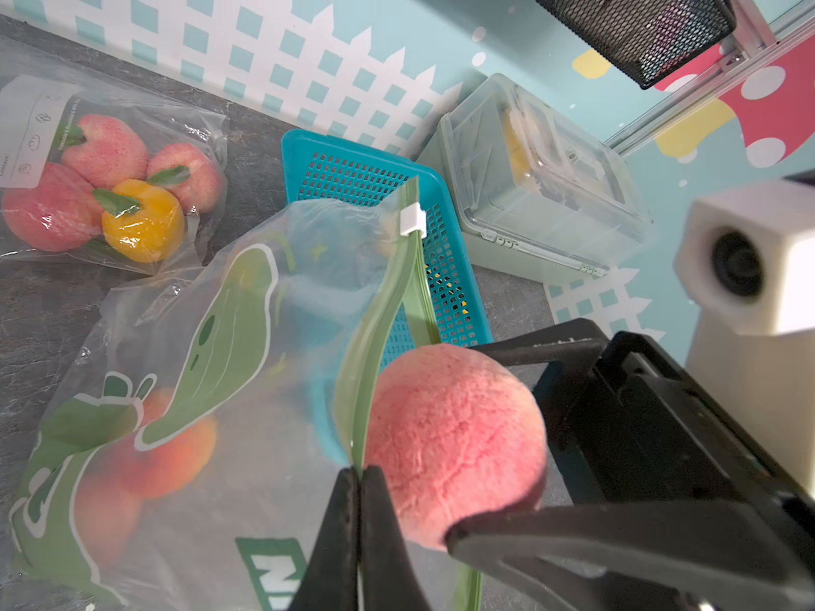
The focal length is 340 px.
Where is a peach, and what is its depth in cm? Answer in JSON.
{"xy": [108, 160], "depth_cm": 33.1}
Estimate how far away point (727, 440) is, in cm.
10.7
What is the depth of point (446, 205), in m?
0.52
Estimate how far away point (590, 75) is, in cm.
59.1
